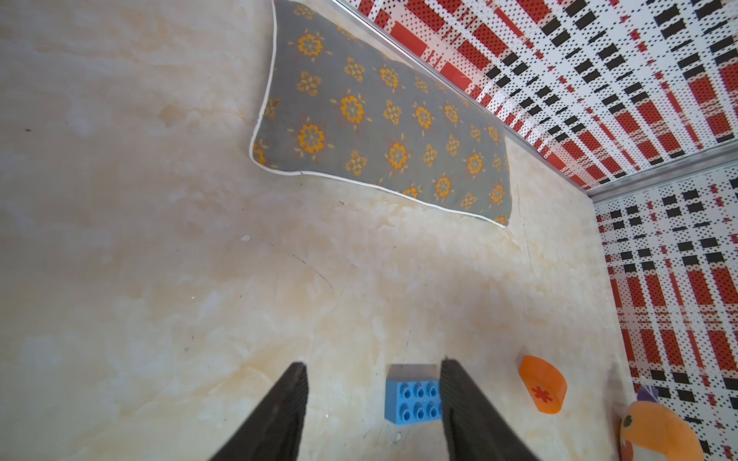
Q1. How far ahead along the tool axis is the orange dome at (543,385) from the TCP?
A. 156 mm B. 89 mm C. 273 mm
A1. A

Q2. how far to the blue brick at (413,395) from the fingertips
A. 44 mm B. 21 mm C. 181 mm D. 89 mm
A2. C

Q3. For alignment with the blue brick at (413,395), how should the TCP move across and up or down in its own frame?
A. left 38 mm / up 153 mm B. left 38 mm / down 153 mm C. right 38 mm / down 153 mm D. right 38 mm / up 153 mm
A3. C

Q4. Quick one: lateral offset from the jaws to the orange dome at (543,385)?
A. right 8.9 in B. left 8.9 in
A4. A

